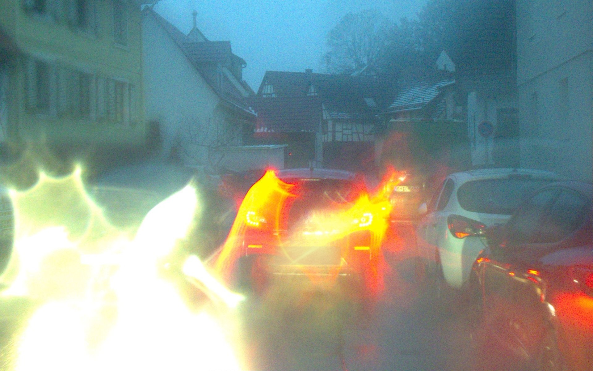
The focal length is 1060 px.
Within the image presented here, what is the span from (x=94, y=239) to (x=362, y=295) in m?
3.61

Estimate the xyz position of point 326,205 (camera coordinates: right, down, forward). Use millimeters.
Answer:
(347, 261, 11624)

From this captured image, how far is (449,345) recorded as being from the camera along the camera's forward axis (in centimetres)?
899

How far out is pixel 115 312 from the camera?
1308 centimetres

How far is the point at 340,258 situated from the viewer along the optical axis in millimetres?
11501

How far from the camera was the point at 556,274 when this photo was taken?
236 inches

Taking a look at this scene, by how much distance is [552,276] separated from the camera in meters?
6.22

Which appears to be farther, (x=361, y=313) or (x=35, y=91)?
(x=35, y=91)

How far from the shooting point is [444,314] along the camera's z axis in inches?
428

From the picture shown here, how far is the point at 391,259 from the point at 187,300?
2967mm

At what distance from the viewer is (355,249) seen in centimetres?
1159

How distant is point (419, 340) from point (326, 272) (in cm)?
254

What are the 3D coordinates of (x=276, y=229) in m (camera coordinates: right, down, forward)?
(-0.20, 0.52, 11.70)

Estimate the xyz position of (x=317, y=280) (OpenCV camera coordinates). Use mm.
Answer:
(257, 1067, 11569)

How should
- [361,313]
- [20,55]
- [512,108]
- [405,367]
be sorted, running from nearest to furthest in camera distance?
[405,367]
[361,313]
[20,55]
[512,108]

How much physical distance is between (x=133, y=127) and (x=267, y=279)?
2636 cm

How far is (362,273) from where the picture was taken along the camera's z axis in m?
11.6

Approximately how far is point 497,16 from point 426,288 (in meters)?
37.7

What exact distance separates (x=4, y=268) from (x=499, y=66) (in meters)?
26.1

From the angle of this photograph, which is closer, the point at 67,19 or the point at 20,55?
the point at 20,55

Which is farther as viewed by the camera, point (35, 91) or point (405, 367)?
point (35, 91)

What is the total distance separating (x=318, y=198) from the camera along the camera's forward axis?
1175 cm

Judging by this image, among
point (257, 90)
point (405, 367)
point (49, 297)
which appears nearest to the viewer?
point (405, 367)
